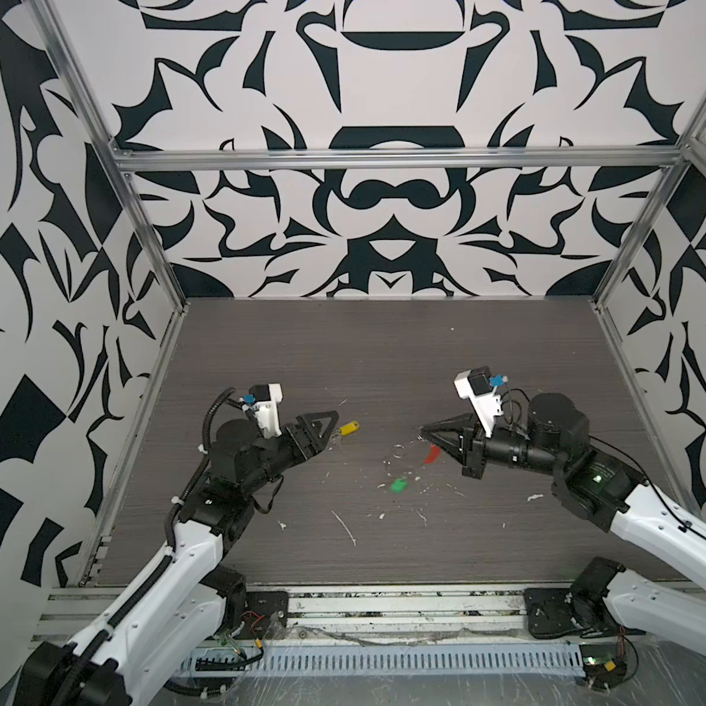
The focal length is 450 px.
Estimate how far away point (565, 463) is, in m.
0.553
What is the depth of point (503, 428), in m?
0.631
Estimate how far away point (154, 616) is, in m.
0.476
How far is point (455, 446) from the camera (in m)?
0.673
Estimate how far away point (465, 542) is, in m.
0.835
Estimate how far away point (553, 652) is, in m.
0.720
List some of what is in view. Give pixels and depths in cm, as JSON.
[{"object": "small circuit board green led", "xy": [605, 666], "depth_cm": 71.1}, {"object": "white slotted cable duct", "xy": [485, 660], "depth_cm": 71.4}]
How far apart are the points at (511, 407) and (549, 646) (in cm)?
43.3
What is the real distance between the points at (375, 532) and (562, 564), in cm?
34.4
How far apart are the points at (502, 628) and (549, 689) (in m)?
0.099
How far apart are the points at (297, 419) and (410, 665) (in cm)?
43.0
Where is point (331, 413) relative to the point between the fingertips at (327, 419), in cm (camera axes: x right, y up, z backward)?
1.0, 1.5, 3.6
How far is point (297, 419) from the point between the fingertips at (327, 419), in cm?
8.9
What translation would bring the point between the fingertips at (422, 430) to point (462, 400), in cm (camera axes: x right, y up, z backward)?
4.8, 5.3, 6.2
